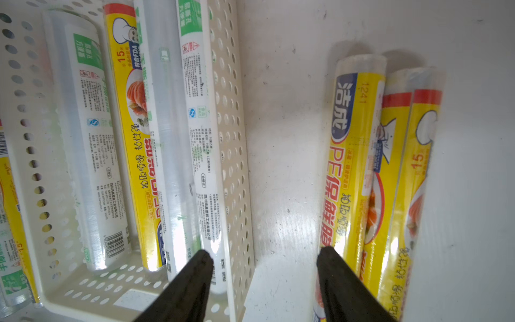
What advance is still needed to bring the fingertips level with the white basket at (81, 295)? (in inches) Answer: 2.5 inches
Does the white basket at (81, 295) appear on the left or right relative to the tool tip? Answer: Left
Say whether the barcode at (115, 246) is less than 20 inches from the pincer tips. Answer yes or no. Answer: Yes
